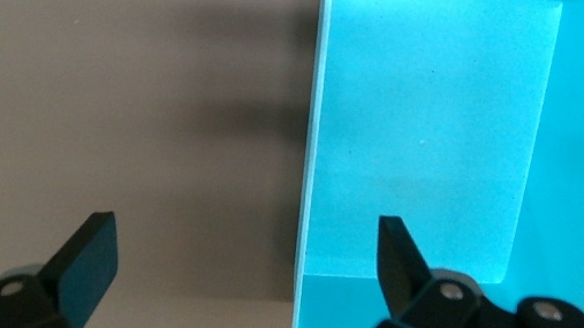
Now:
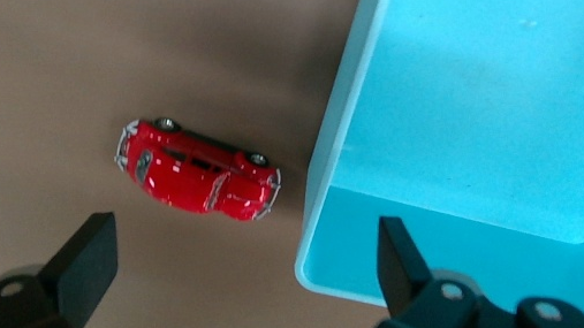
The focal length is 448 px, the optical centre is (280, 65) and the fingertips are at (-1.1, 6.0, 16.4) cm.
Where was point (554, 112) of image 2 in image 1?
[457, 198]
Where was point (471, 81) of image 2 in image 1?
[393, 188]
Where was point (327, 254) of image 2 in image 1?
out of view
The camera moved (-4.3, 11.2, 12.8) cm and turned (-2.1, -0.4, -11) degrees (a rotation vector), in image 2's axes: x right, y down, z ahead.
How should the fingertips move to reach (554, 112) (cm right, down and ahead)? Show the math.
Match in image 1: (457, 198)
Lens distortion: small
With the camera's turn undone = (457, 198) rotated by (2.1, 0.4, 11) degrees = (432, 212)
Parallax in x = 432 − 554 = -122 px
Pixels from centre = 432 − 280 = 152 px
Depth = (focal length × move right − pixels from centre × move ahead) ÷ parallax = (448 × (-4.3) − 152 × 12.8) ÷ (-122) = (-1926.4 − 1945.6) ÷ (-122) = -3872 ÷ (-122) = 31.7 cm
Right of the camera ≈ 19.6 cm
Down from the camera ≈ 3.4 cm
Offset = (right, down, depth) − fingertips = (19.6, 3.4, 31.7) − (-1.1, 6.0, 16.4) = (20.7, -2.6, 15.3) cm
Between the fingers? no
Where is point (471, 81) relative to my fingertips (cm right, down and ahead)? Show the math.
Match in image 1: (393, 188)
Lens distortion: small
With the camera's turn undone = (393, 188) rotated by (2.1, 0.4, 11) degrees = (371, 190)
Parallax in y = 190 − 81 = 109 px
Pixels from centre = 190 − 65 = 125 px
Depth = (focal length × move down − pixels from centre × move ahead) ÷ parallax = (448 × 11.2 − 125 × 12.8) ÷ 109 = (5017.6 − 1600) ÷ 109 = 3417.6 ÷ 109 = 31.4 cm
Right of the camera = (x − centre x) × depth ÷ focal length = (471 − 280) × 31.4 ÷ 448 = 13.4 cm
Down from the camera = (y − centre y) × depth ÷ focal length = (81 − 65) × 31.4 ÷ 448 = 1.1 cm
Offset = (right, down, depth) − fingertips = (13.4, 1.1, 31.4) − (-1.1, 6.0, 16.4) = (14.5, -4.9, 15.0) cm
Between the fingers? no
